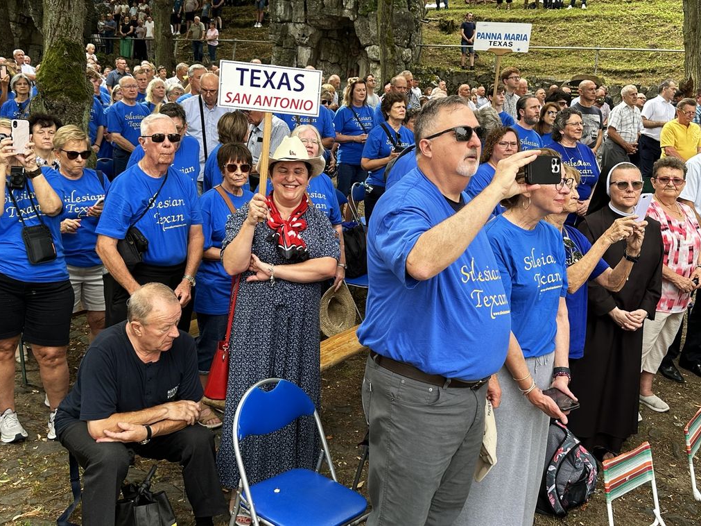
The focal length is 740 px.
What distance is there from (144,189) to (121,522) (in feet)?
6.61

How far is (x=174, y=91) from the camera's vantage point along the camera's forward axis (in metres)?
9.74

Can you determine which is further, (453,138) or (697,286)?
(697,286)

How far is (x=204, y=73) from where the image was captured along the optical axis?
794 cm

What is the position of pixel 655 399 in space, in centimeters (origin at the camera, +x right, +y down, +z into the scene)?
(242, 108, 589)

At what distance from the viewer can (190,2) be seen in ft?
98.5

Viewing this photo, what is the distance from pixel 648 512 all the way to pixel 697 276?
2086mm

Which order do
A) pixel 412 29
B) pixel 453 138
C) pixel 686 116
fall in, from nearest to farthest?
pixel 453 138 → pixel 686 116 → pixel 412 29

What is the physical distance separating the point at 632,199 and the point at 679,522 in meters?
1.98

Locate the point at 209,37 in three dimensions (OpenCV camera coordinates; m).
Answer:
(-5.21, -8.29, 27.46)

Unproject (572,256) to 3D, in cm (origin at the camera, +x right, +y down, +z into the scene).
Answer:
(130, -4, 436)

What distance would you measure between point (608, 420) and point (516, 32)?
6.77 meters

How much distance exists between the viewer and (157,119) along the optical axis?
460 cm

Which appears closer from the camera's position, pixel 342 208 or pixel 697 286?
pixel 697 286

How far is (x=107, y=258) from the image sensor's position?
14.6 feet

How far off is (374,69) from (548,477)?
21.5 meters

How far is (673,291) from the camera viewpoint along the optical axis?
5634mm

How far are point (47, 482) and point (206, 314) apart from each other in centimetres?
138

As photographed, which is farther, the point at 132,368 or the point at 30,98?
the point at 30,98

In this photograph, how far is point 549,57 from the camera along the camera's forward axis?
87.4 feet

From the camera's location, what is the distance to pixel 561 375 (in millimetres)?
3648

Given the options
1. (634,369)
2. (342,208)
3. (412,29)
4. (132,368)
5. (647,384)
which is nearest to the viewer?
(132,368)

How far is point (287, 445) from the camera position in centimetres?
392
